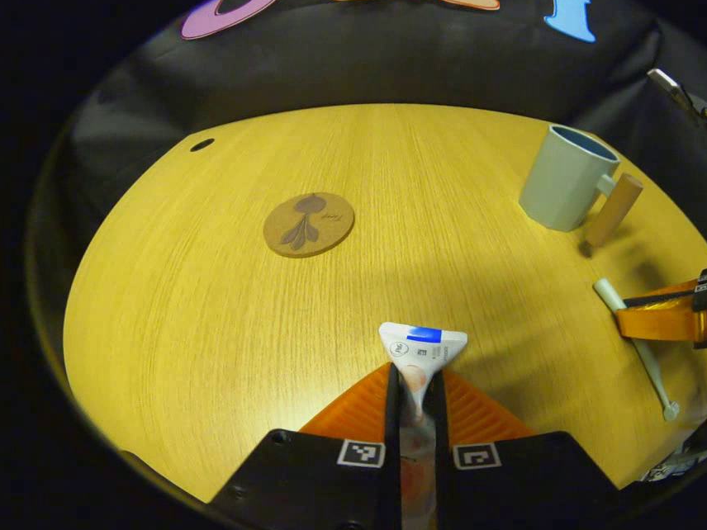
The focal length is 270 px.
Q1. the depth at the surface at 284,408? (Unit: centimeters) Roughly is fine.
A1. It's about 14 centimeters away.

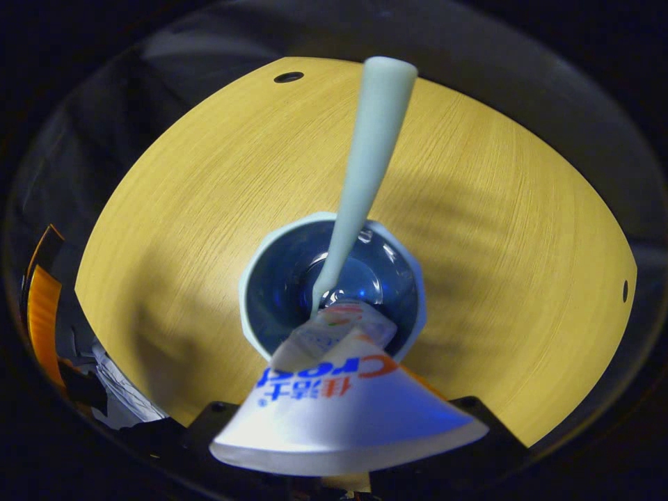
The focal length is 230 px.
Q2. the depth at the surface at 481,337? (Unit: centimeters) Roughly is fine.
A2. It's about 18 centimeters away.

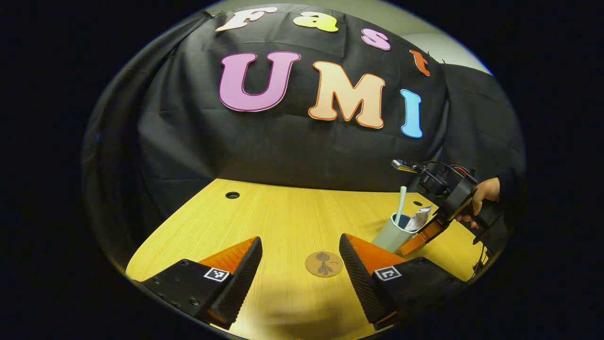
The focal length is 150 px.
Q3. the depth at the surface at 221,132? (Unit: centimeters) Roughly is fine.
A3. It's about 49 centimeters away.

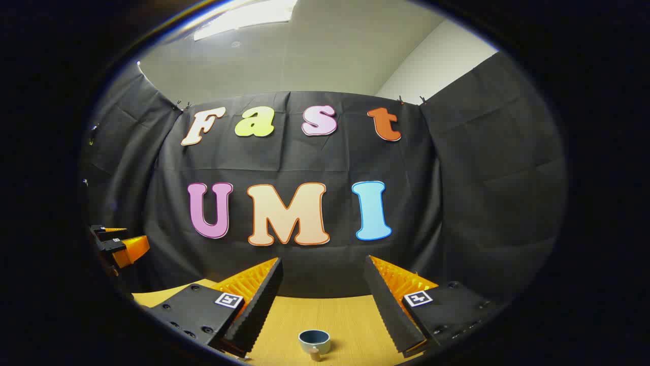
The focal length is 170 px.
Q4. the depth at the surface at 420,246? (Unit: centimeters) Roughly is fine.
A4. It's about 67 centimeters away.

